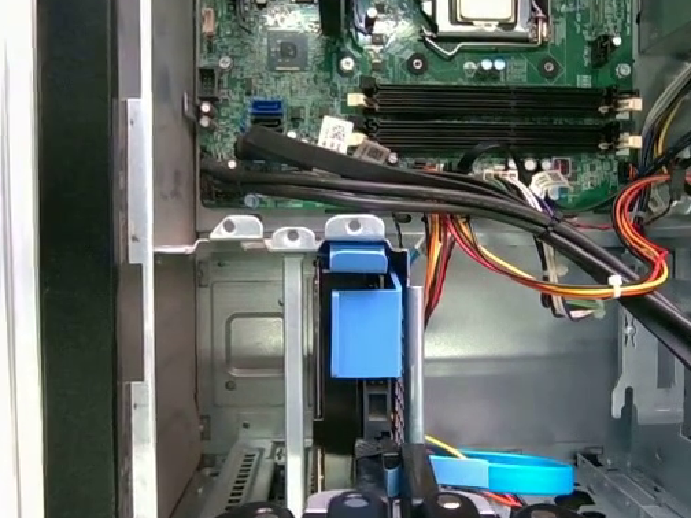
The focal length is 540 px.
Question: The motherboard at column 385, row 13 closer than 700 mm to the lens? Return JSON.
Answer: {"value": true}

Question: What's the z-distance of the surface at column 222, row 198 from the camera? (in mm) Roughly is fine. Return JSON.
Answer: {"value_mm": 292}

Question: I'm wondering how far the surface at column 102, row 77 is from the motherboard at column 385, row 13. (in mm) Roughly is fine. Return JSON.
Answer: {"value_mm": 201}

